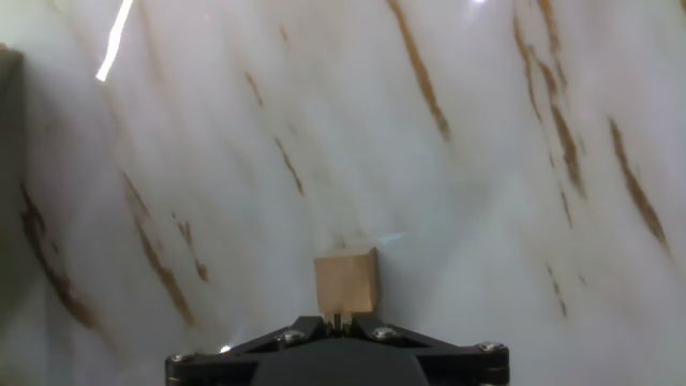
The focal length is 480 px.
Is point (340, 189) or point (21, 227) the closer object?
point (340, 189)

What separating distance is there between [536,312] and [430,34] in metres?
0.166

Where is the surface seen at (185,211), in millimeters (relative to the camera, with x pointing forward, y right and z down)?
(309, -102, 15)

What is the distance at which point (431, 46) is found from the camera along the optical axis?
27.8cm

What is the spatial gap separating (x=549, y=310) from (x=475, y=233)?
0.057m

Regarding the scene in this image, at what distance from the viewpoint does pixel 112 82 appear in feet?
1.050

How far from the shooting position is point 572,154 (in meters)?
0.263

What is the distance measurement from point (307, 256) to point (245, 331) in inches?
2.43

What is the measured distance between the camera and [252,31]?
300 mm

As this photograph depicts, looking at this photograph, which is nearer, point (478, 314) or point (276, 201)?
point (478, 314)

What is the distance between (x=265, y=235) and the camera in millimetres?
299

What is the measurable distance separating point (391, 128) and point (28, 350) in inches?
11.44

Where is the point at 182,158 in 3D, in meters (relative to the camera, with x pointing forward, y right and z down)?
(0.310, -0.104, -0.019)

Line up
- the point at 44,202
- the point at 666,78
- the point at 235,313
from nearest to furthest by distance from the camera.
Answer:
the point at 666,78
the point at 235,313
the point at 44,202

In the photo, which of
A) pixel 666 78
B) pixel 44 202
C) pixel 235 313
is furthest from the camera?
pixel 44 202

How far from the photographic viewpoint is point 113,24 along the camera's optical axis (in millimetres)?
320

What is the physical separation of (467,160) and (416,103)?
0.144 feet

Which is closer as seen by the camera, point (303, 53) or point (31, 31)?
point (303, 53)

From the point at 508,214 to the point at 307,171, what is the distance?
11.9 centimetres

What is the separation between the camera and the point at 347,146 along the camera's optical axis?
0.945 feet

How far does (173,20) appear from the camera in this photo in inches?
12.23

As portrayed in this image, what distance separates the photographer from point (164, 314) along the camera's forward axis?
31.3 centimetres

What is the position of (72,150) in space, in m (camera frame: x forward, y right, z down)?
(0.326, -0.183, -0.025)
